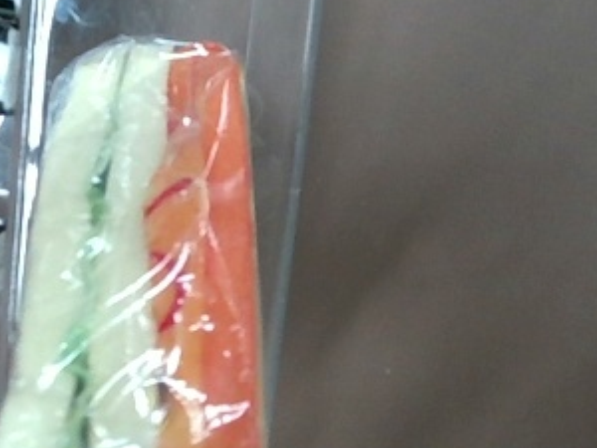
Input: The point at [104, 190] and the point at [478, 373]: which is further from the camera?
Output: point at [478, 373]
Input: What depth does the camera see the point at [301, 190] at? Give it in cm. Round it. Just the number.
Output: 36
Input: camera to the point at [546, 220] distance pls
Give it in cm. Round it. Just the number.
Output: 38
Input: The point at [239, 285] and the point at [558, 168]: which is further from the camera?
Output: point at [558, 168]
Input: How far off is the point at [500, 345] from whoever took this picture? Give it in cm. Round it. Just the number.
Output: 39
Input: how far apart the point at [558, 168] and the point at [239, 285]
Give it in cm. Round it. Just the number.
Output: 27
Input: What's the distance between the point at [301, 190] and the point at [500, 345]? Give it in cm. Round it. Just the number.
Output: 12
